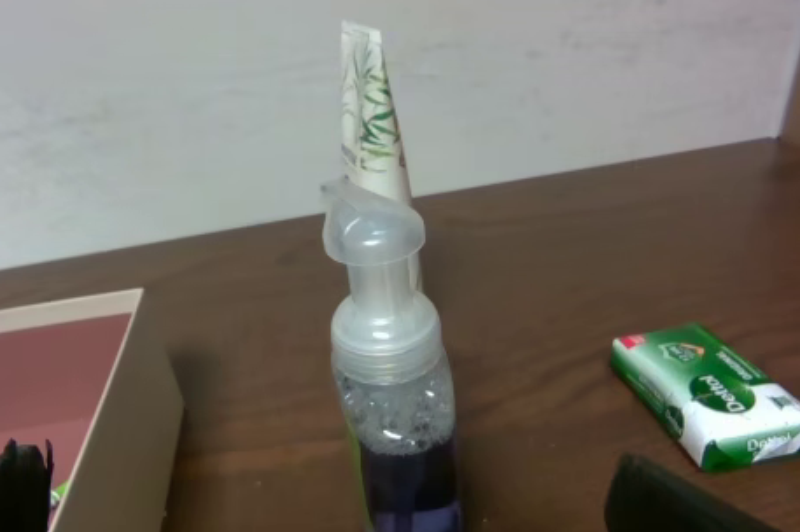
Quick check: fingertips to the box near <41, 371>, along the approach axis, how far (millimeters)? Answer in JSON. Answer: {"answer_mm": 224}
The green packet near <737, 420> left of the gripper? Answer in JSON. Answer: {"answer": false}
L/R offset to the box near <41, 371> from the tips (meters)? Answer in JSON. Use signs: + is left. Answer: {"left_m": 0.178}
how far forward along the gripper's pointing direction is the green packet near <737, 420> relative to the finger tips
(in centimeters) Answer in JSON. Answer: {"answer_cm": 15.1}
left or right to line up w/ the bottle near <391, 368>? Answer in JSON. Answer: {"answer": "right"}
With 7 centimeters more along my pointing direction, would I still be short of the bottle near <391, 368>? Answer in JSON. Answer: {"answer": true}
